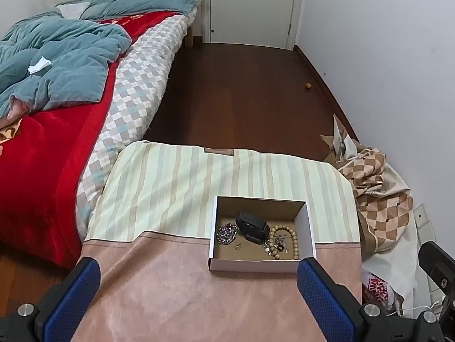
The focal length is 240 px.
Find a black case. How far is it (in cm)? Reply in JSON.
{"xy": [251, 224], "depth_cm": 42.1}
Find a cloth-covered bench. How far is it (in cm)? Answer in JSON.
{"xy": [180, 307], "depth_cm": 38.2}
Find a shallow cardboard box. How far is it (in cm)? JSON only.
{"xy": [307, 232], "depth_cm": 39.9}
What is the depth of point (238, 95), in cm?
151.1
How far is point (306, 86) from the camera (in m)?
1.590
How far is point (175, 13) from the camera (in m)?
1.325
